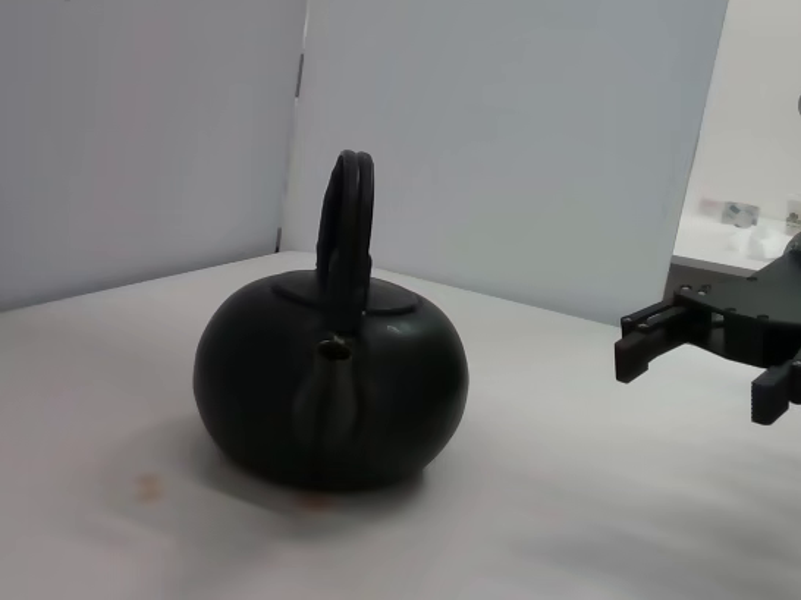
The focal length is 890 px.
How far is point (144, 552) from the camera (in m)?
0.35
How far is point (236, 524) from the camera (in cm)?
37.8
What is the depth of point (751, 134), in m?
2.27
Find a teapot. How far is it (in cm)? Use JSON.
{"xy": [330, 383], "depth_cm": 37.9}
